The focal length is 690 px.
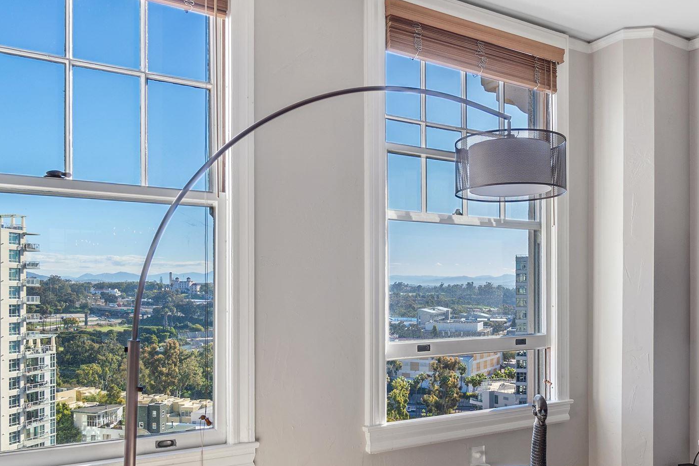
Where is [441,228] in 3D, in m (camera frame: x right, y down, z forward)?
(0.47, -0.02, 3.43)

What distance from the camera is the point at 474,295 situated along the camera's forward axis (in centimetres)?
350

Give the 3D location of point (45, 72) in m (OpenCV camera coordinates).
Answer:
(-1.04, -0.55, 2.63)

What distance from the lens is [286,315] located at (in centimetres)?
291

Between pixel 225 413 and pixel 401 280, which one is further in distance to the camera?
pixel 401 280

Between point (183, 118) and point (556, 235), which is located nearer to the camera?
point (183, 118)

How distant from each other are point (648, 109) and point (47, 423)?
3.19 metres

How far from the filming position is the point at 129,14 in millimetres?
2814

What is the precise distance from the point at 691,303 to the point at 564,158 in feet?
6.73

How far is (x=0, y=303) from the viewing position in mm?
2479

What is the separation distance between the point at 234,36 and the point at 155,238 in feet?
3.13

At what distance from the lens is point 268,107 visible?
9.70ft

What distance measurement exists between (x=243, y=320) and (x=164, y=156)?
0.70 m

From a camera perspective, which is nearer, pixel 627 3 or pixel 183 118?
pixel 183 118

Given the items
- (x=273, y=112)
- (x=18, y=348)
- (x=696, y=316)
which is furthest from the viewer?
(x=696, y=316)

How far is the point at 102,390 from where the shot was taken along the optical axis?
2.61 m

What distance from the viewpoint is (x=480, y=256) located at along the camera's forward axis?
3.54m

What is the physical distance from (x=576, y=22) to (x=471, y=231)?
4.20 ft

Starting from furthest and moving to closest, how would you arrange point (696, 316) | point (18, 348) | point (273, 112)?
point (696, 316) → point (273, 112) → point (18, 348)

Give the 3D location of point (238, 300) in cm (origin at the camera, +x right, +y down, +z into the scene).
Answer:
(-42, 28, 280)

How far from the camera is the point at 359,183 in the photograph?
3.14m

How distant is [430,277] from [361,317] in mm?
477

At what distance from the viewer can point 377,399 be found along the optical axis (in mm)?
3075
